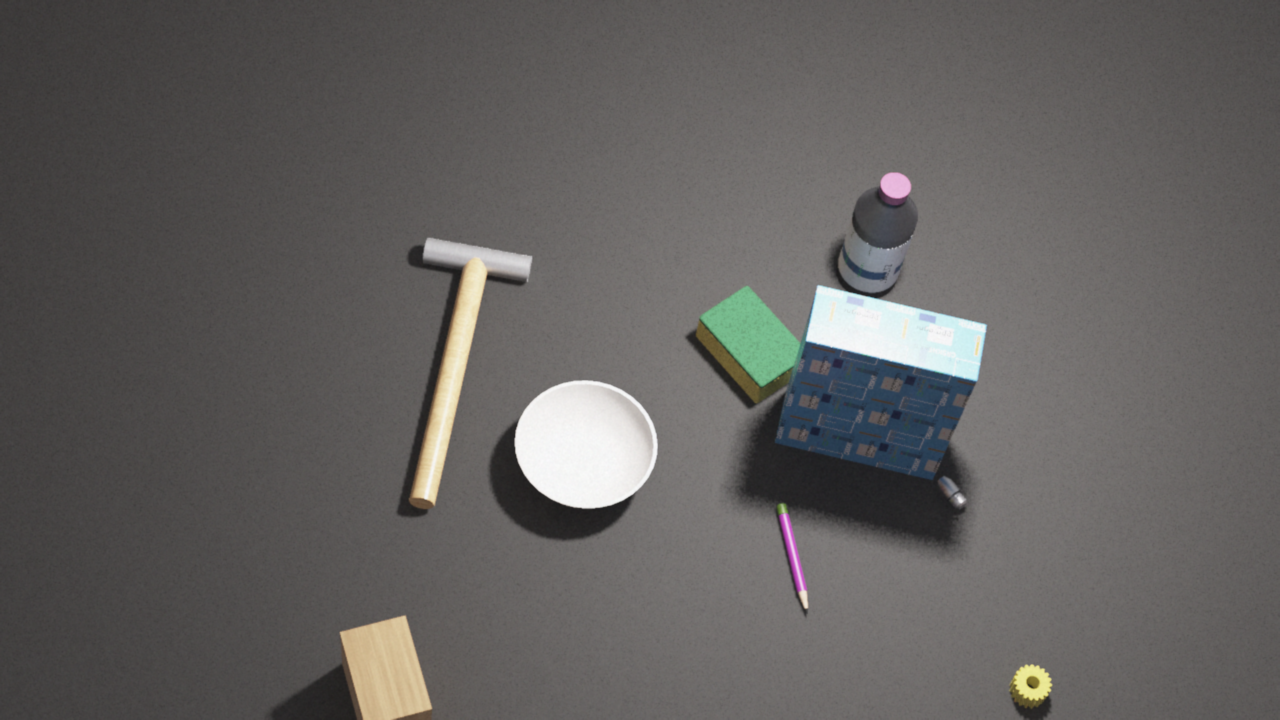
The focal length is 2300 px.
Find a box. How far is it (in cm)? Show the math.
Position in the image: (879, 382)
Edge pixels: (794, 363), (965, 403)
Apparent span = √((965 − 794)² + (403 − 363)²) = 176 px
Real span ≈ 16.6 cm
Depth = focal length × real span / apparent span = 2300 × 16.6 / 176 = 216.9 cm
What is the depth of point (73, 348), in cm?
232.2
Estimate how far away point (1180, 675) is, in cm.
225.4
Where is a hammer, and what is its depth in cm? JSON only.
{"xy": [456, 349], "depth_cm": 233.1}
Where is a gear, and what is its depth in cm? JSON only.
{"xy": [1028, 693], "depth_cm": 220.7}
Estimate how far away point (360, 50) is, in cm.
253.1
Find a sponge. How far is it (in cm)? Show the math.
Position in the image: (749, 343)
Edge pixels: (717, 305), (786, 383)
Apparent span = √((786 − 717)² + (383 − 305)²) = 104 px
Real span ≈ 10.8 cm
Depth = focal length × real span / apparent span = 2300 × 10.8 / 104 = 238.8 cm
